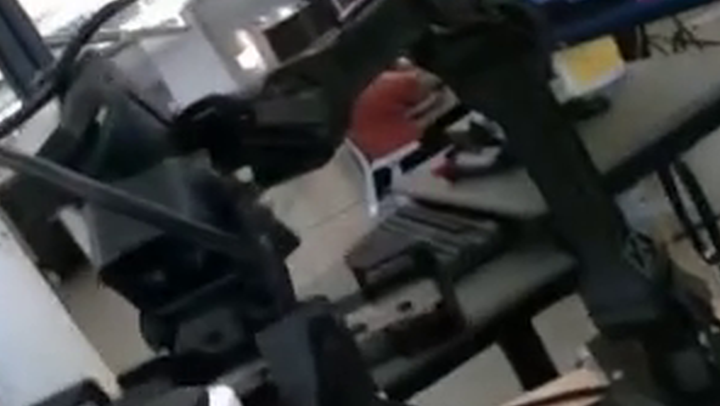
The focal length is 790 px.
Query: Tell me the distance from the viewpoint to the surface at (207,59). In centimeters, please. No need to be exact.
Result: 499 centimeters
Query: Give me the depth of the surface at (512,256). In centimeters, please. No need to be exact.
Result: 112 centimeters
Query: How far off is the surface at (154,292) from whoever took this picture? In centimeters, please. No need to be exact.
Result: 32 centimeters
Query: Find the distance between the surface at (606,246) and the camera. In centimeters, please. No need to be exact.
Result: 68 centimeters
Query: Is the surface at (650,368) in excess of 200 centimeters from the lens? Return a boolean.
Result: false
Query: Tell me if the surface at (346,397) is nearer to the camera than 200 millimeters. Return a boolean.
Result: false
